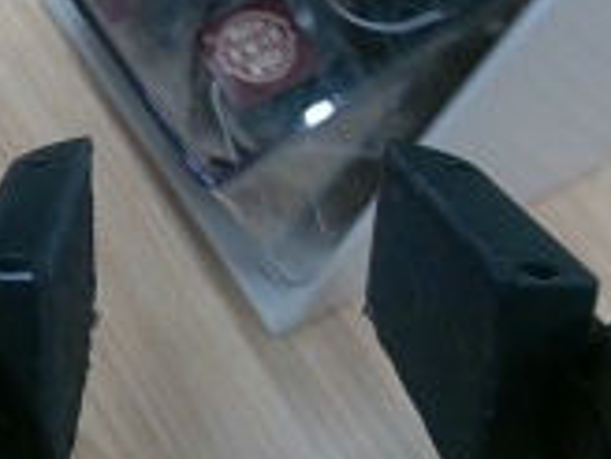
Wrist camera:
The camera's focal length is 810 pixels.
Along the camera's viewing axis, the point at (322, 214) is 0.19 metres out.
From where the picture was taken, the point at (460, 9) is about 0.15 metres away.
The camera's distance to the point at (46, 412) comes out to 0.08 metres.
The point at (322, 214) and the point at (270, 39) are 0.04 metres apart.
